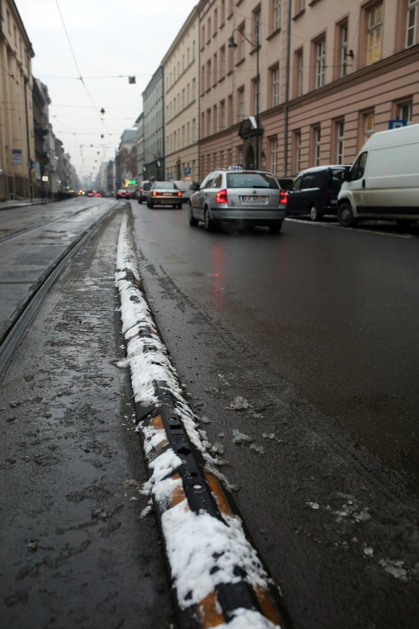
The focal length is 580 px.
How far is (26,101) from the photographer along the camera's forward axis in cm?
5994

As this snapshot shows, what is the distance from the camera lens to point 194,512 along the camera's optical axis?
74.4 inches

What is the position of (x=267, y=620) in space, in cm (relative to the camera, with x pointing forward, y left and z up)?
(144, -14, -75)

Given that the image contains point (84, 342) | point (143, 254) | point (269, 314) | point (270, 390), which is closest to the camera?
point (270, 390)

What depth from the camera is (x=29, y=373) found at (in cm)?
357

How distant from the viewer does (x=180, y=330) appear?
15.6 ft

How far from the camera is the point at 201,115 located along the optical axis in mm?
53156

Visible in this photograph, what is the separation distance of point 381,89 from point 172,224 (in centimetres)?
1029

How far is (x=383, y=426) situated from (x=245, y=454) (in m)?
0.76

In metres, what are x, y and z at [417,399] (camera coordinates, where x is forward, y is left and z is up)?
(3.19, -1.13, -0.46)

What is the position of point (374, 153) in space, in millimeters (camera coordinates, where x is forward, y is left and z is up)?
(15344, -4331, 4215)

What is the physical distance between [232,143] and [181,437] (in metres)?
42.8

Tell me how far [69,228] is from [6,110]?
4137cm

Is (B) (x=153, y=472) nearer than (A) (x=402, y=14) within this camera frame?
Yes

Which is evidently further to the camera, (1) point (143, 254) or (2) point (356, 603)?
(1) point (143, 254)

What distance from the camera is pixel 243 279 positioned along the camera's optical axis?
7.44 metres

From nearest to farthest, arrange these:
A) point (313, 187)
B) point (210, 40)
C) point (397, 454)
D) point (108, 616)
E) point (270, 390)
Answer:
point (108, 616) → point (397, 454) → point (270, 390) → point (313, 187) → point (210, 40)

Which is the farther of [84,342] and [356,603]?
[84,342]

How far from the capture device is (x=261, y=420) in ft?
9.43

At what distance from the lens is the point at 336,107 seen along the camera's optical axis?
84.6ft

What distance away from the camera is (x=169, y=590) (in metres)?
1.62

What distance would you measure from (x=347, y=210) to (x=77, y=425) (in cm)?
1560

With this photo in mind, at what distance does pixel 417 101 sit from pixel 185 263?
14.8 metres
